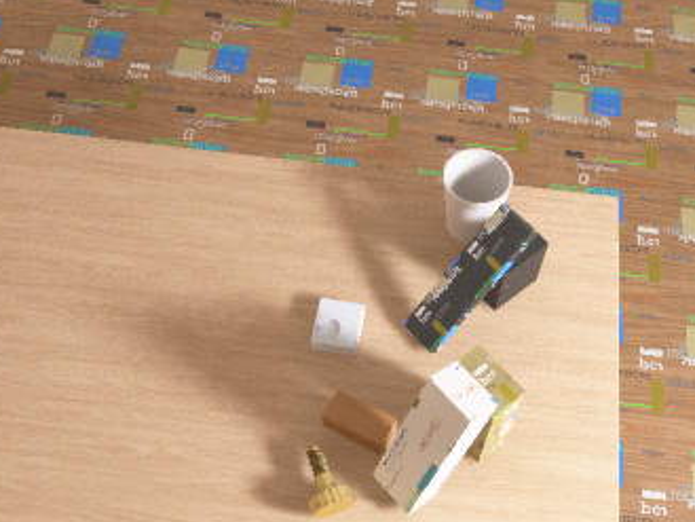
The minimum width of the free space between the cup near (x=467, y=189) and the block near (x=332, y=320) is 157 millimeters.
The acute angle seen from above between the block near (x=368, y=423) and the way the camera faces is 58°.
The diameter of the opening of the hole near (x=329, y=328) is 27 millimeters.
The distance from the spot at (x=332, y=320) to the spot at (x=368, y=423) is 149 millimeters.
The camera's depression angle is 59°.
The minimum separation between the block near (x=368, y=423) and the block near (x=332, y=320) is 61 millimeters.
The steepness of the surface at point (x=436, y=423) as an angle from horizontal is 66°.
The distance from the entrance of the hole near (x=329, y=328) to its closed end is 6 millimeters.
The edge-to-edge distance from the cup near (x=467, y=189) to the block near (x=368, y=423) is 263 millimeters.
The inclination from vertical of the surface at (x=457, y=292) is 47°.
